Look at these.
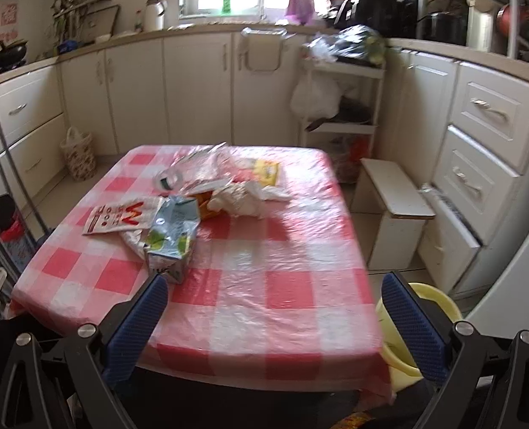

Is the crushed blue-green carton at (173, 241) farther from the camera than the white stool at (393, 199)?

No.

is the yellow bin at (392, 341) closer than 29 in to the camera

Yes.

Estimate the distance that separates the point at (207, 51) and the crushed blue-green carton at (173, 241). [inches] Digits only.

45.4

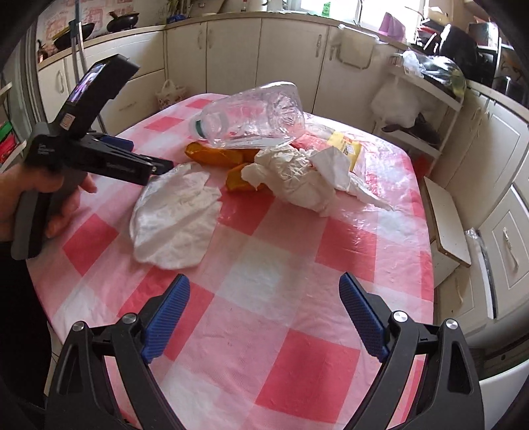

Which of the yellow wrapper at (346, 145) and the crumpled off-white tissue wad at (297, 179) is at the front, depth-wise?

crumpled off-white tissue wad

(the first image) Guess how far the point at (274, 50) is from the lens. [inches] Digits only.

38.8

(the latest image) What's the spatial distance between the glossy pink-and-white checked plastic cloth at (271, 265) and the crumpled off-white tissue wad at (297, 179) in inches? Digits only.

2.8

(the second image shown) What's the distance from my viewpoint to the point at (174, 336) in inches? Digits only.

4.2

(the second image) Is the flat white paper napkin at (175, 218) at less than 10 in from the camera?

Yes.

